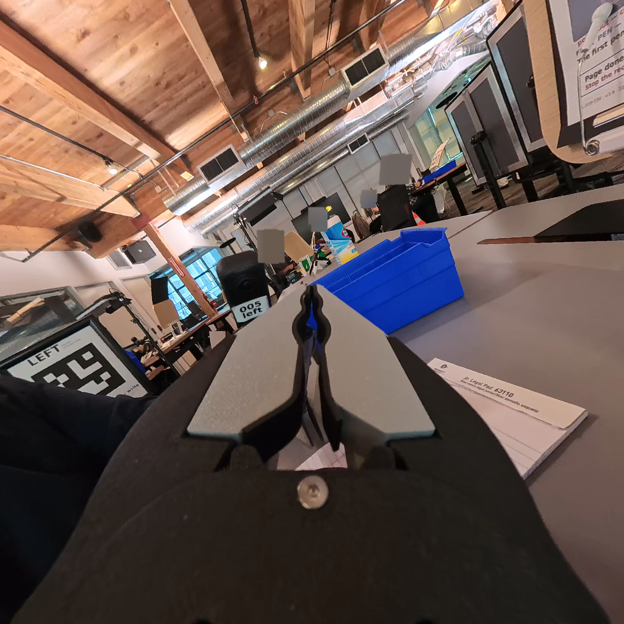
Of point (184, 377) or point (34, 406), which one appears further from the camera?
point (34, 406)

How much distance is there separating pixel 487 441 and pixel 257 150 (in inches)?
197.49

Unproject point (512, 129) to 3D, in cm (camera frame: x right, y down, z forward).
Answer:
(59.6, -54.2, 78.0)

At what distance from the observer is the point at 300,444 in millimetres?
285

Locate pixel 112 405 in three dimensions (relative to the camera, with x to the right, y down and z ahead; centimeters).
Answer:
(-31.5, 14.8, 41.3)

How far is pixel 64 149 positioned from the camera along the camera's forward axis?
3.074m

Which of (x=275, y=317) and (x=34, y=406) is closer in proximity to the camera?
(x=275, y=317)

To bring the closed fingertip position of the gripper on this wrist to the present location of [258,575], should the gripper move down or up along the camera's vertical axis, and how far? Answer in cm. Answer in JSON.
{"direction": "down", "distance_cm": 5.5}

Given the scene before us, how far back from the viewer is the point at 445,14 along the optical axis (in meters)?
3.992

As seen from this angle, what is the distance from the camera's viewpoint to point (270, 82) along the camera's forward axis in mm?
3953

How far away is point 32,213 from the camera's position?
359.9 cm

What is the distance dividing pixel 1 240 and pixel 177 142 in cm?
267.1

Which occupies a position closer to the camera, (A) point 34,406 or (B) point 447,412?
(B) point 447,412

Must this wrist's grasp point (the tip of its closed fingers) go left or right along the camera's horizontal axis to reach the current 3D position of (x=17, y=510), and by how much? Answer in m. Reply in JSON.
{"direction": "left", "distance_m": 0.318}

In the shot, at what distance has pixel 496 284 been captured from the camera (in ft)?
1.169

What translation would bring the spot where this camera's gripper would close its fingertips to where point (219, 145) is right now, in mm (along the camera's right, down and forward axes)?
(-1556, -2784, 4255)

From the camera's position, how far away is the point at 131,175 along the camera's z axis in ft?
13.054

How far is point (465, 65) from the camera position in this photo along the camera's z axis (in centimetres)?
476.6

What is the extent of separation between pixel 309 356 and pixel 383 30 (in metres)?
5.904

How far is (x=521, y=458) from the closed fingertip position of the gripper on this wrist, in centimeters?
16.4

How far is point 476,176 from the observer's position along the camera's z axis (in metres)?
1.002

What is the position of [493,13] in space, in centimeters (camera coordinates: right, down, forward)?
(283.6, -465.5, 408.2)

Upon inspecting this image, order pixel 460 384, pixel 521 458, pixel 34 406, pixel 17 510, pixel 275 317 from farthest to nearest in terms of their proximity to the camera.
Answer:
pixel 34 406 → pixel 17 510 → pixel 460 384 → pixel 521 458 → pixel 275 317

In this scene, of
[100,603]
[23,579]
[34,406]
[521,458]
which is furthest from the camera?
[34,406]

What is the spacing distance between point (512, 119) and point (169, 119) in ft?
14.161

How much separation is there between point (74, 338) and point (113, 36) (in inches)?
126.26

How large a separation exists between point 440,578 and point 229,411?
5.2cm
